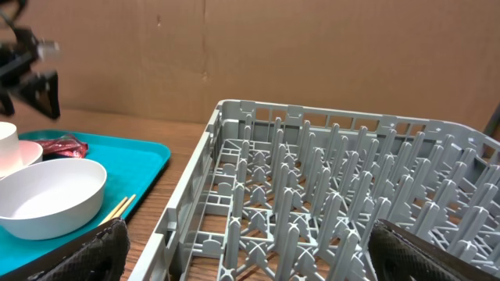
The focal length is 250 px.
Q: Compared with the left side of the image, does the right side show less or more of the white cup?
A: less
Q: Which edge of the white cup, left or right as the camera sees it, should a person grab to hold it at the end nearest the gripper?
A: right
